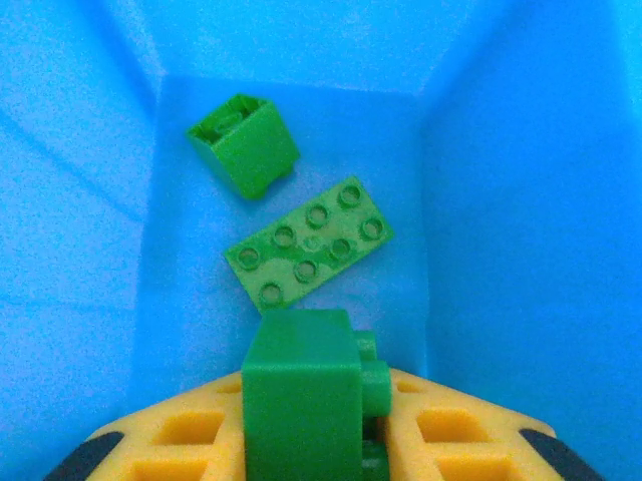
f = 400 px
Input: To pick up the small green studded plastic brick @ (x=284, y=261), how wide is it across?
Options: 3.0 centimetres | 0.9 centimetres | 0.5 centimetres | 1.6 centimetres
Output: 3.0 centimetres
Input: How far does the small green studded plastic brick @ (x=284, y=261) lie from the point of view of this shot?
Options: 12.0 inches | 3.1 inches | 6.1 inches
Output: 6.1 inches
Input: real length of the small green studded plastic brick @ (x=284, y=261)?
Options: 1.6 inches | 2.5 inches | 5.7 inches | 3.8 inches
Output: 2.5 inches
